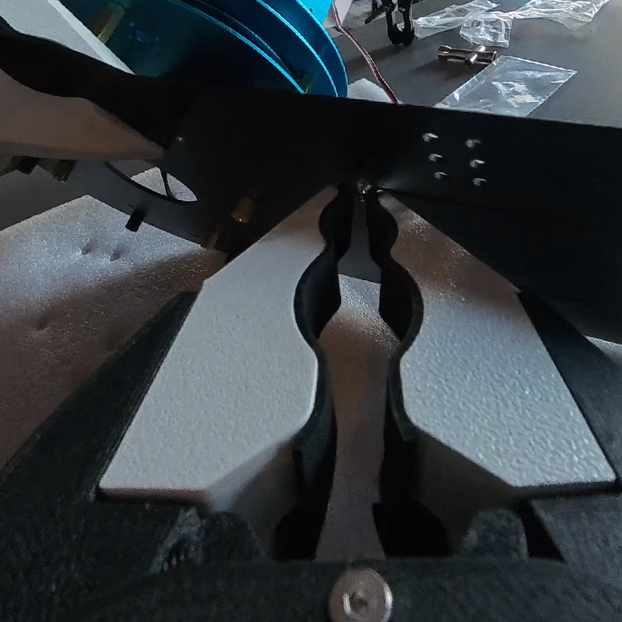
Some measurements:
For the point at (86,578) and the point at (209,35), whose distance to the camera is larger? Reply in plain English.
The point at (209,35).

how far the point at (209,35) from the point at (503,432)
Reply in plain English.
About 167 mm apart.

Looking at this photo, what's the depth of the point at (401,499)? Reply in plain English.
185 mm from the camera.

Give me the depth of the point at (370,248). Reply in plain English.
Approximately 127 mm.

